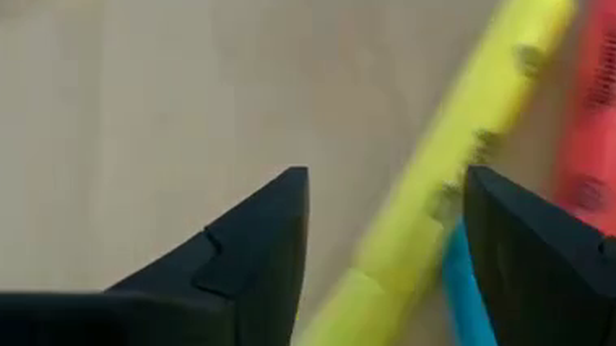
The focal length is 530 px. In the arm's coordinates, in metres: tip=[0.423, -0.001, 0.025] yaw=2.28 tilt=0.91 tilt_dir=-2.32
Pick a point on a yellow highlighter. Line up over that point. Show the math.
Yellow highlighter: at (470, 151)
Spot straight below the gripper: (396, 216)
Error right in the picture ~ 0.019 m
Error up in the picture ~ 0.016 m
Picture right, in the arm's axes = (cos(yaw), sin(yaw)) = (cos(2.28), sin(2.28)) = (-0.651, 0.759)
Picture up, in the arm's axes = (-sin(yaw), cos(yaw)) = (-0.759, -0.651)
Move = error right * picture right + error up * picture up = 0.019 * (-0.651, 0.759) + 0.016 * (-0.759, -0.651) = (-0.025, 0.004) m
New position = tip + move = (0.423, -0.001) + (-0.025, 0.004) = (0.398, 0.003) m
Distance to move = sqrt((-0.025)**2 + 0.004**2) = 0.025 m
Lined up to begin with (within 0.02 m)? 0.025 >= 0.02, so no
